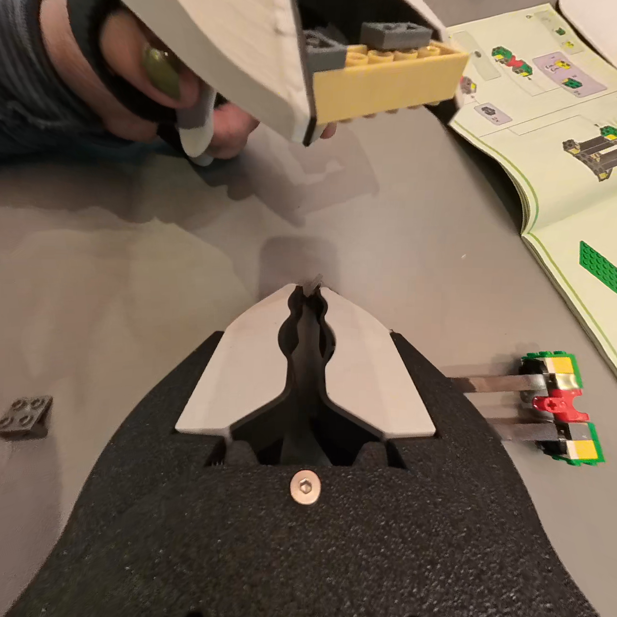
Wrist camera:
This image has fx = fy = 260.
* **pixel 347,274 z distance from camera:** 0.16 m
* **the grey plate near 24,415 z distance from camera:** 0.12 m
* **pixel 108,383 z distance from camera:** 0.13 m
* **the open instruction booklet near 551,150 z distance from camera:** 0.18 m
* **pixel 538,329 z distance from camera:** 0.16 m
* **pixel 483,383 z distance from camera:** 0.13 m
